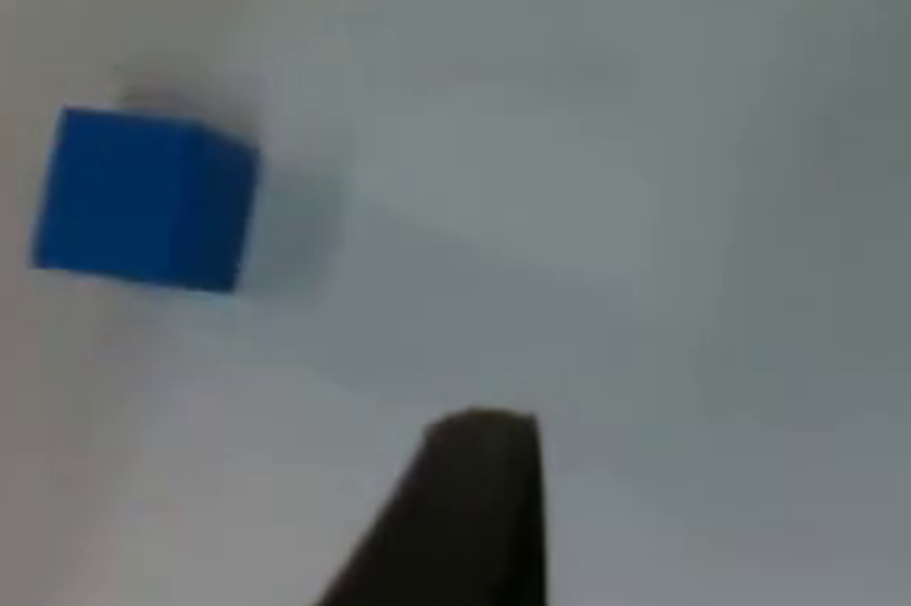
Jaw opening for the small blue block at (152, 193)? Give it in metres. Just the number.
0.04
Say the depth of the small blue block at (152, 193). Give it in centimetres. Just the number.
36
